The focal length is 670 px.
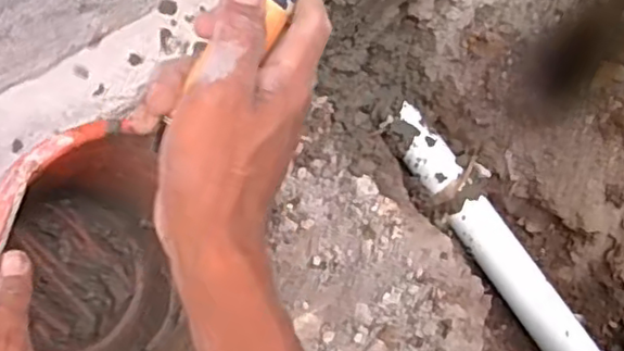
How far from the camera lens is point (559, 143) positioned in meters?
0.773

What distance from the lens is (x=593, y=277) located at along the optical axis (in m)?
0.815

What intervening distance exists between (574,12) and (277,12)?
1.835 feet

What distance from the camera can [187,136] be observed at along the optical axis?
0.305 metres

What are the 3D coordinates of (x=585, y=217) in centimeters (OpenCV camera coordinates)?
(33.3, 5.2, 77.0)

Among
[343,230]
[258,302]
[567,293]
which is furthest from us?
[567,293]

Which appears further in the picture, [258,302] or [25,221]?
[25,221]

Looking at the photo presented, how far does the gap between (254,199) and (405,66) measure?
582 millimetres

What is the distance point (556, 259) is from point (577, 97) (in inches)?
8.72

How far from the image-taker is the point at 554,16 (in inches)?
30.84

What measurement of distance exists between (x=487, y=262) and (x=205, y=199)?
593 millimetres

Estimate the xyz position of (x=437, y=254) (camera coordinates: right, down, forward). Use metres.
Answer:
(0.149, 0.093, 0.769)

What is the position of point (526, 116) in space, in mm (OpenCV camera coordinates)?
(268, -73, 796)

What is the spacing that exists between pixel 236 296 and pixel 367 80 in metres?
0.551

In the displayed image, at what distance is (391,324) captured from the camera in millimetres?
740

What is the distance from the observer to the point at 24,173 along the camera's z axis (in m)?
0.530

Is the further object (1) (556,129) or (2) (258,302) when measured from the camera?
(1) (556,129)

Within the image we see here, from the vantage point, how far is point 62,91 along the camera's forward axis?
2.182 ft

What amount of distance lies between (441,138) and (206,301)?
59.9 cm

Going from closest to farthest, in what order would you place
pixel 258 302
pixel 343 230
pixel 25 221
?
pixel 258 302
pixel 25 221
pixel 343 230

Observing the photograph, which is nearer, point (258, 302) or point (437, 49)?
point (258, 302)

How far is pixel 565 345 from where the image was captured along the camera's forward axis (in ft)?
2.569

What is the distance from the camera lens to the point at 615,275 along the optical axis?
782mm
